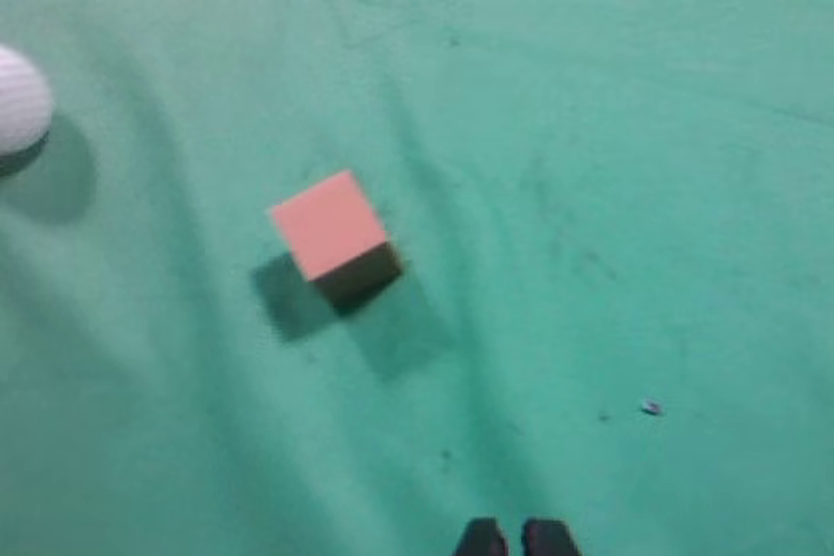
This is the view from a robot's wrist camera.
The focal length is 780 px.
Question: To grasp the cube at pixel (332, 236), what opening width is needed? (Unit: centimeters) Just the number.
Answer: 3.2

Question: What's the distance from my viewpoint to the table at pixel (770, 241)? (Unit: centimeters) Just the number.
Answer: 29.5

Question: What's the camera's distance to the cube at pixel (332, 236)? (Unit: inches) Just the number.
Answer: 10.6

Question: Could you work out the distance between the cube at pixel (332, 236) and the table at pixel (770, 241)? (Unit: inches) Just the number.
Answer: 6.3

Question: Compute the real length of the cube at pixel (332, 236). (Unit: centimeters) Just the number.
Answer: 4.5

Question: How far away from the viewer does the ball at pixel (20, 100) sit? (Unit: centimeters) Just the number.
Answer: 28.7

